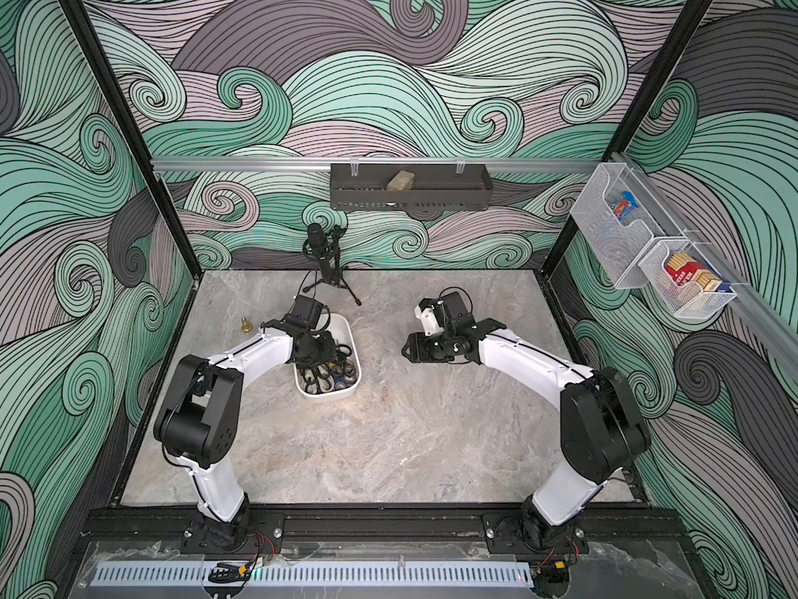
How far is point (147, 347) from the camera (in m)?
0.996
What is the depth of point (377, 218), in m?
1.128
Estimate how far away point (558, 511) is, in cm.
60.6
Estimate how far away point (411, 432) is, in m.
0.888
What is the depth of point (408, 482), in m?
0.818
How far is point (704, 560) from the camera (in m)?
0.717
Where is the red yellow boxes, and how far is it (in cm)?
(682, 268), 67.6 cm
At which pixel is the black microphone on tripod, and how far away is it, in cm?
(323, 243), 98.2 cm
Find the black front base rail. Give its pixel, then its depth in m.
(384, 527), 0.772 m
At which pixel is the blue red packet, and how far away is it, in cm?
(626, 202), 85.0 cm
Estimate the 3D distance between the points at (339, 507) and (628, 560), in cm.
57.1
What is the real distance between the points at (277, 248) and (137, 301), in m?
0.449
